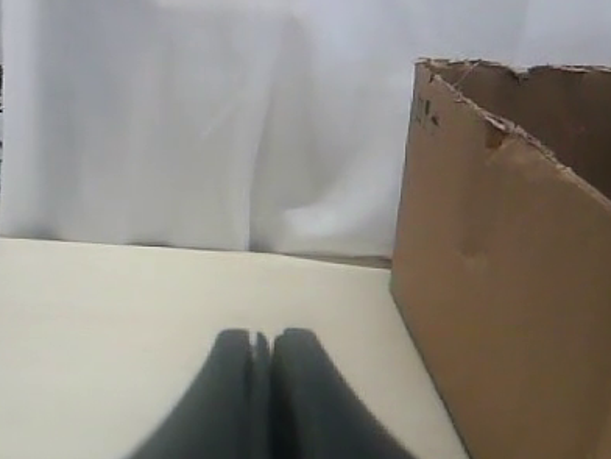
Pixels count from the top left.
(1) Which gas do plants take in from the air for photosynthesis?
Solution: Carbon dioxide
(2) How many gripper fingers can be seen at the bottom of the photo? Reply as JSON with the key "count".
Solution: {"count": 2}
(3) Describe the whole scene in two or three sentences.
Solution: A brown cardboard box with a rough, torn top edge stands on the right side of a pale, flat surface. A white, translucent sheet hangs across the background. The dark, blurry fingers of a gripper reach in from the bottom of the view.
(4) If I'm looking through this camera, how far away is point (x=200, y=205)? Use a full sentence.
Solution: From where the picture was taken, point (x=200, y=205) is about 0.686 meters away.
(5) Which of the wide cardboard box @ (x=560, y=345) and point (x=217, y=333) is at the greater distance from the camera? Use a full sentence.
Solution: Given the wide cardboard box @ (x=560, y=345) and point (x=217, y=333), the farther one from the lens is point (x=217, y=333).
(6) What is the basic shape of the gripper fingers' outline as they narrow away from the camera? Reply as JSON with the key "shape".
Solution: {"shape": "tapered"}
